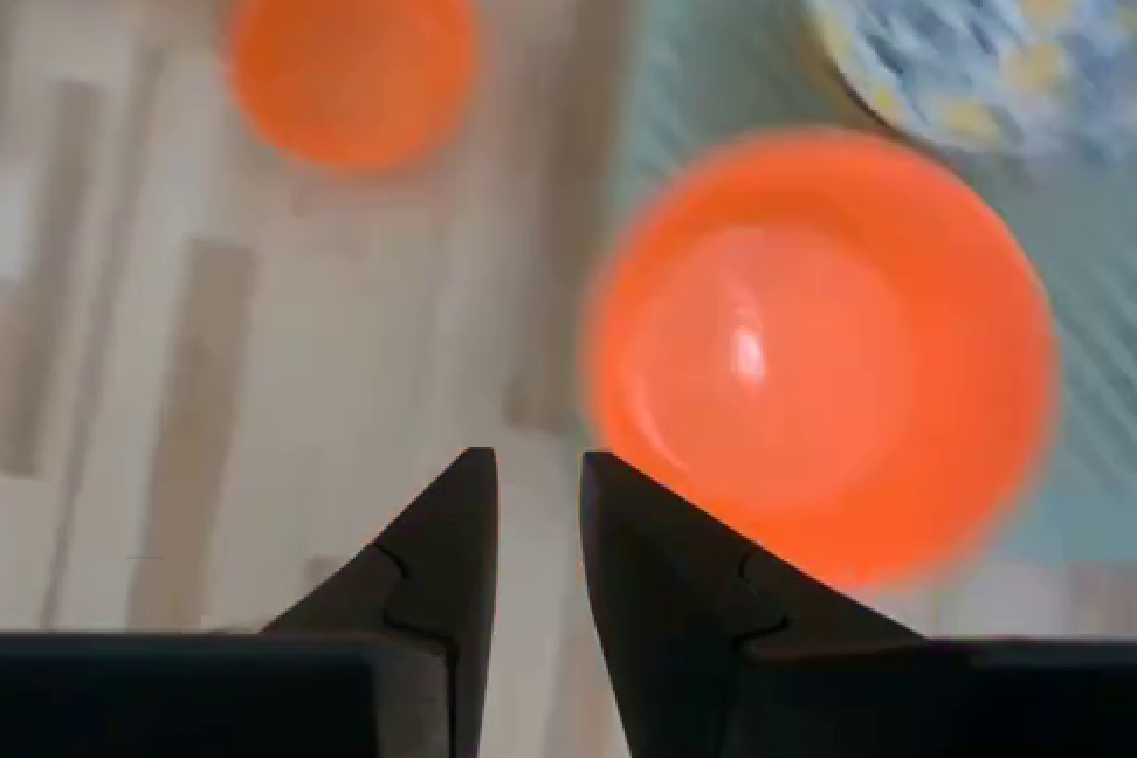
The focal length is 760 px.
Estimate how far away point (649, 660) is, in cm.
7.7
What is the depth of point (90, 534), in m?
0.389
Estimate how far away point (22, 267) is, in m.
0.398
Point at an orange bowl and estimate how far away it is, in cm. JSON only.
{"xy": [819, 352], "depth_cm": 22.3}
